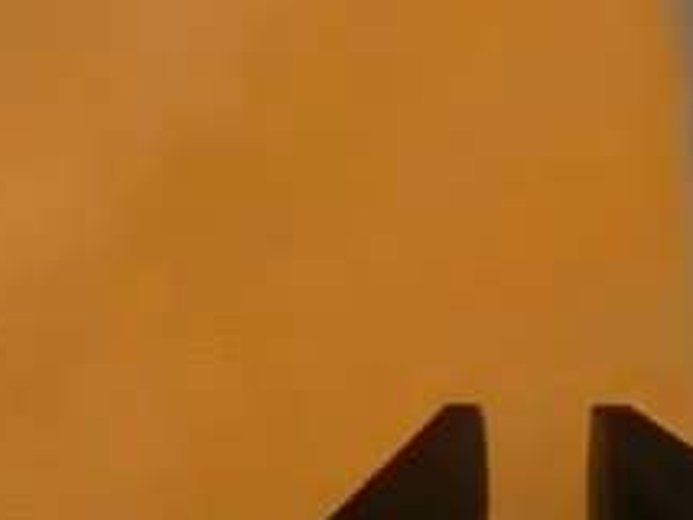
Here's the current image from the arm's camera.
From the camera, how far is the spot at (567, 456)?
A. 13.9 centimetres
B. 6.7 centimetres
C. 29.1 centimetres
A. 13.9 centimetres
the depth at the spot at (577, 381)?
A. 24.0 centimetres
B. 40.7 centimetres
C. 8.3 centimetres
D. 14.1 centimetres
D. 14.1 centimetres
What is the distance between the camera and the spot at (483, 4)?
A. 8.9 centimetres
B. 3.0 centimetres
C. 5.2 centimetres
D. 15.2 centimetres
D. 15.2 centimetres
